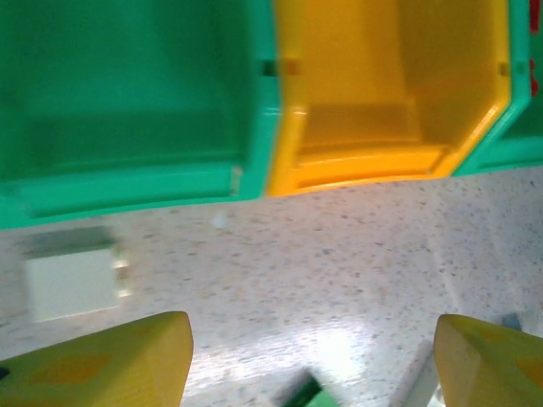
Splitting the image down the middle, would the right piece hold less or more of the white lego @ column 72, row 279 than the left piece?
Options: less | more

less

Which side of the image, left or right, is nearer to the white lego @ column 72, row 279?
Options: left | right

left

